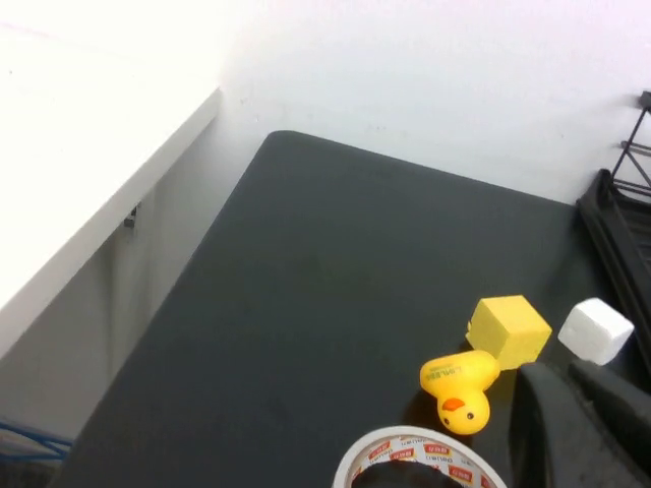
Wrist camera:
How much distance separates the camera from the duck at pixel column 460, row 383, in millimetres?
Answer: 354 mm
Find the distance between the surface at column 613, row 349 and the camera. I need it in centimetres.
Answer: 43.5 cm
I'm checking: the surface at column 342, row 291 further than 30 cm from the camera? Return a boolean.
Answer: true
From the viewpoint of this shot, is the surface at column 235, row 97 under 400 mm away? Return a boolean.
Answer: false
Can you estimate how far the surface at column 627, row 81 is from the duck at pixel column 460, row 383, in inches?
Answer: 16.7 in
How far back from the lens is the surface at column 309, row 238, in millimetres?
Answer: 499 mm
